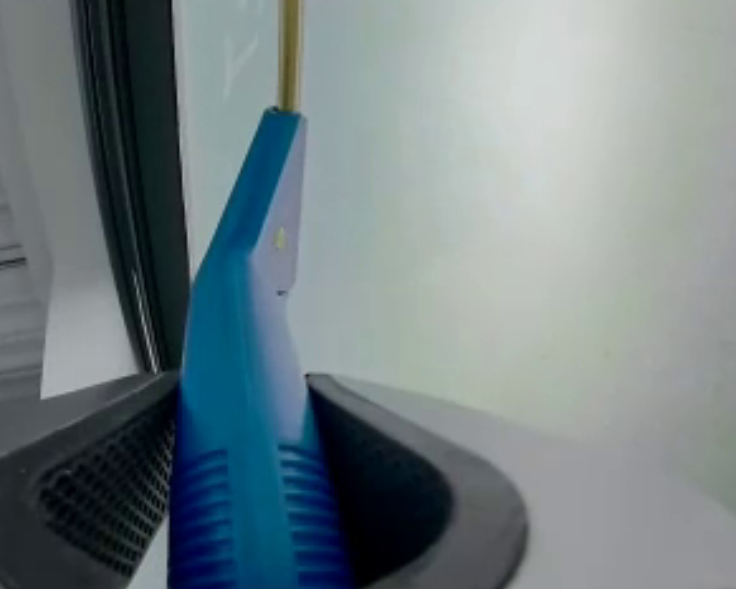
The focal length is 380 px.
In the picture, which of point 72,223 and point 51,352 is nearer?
point 51,352

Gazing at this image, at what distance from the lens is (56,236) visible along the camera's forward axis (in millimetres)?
951

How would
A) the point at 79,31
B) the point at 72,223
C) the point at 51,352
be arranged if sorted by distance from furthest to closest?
the point at 72,223 → the point at 51,352 → the point at 79,31

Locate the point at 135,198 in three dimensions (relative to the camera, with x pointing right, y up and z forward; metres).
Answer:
(-0.264, 0.103, 0.372)

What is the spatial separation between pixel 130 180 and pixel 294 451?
0.393 m

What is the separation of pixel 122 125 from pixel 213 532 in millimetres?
393

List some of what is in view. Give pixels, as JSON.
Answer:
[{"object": "squeegee", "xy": [231, 572]}]

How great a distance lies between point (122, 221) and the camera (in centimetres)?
36.3

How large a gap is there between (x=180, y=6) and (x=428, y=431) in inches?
15.97

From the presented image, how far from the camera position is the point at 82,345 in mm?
804

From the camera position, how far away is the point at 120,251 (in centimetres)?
38.6

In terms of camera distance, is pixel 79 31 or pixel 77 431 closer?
pixel 77 431

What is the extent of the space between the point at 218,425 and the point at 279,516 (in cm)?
2.4

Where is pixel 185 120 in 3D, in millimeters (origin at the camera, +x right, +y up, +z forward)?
(-193, 187, 350)

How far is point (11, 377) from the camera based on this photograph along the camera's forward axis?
144.2 centimetres

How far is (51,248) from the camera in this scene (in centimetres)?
96.4

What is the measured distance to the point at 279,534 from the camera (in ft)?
0.249

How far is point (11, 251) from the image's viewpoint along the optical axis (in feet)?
3.617
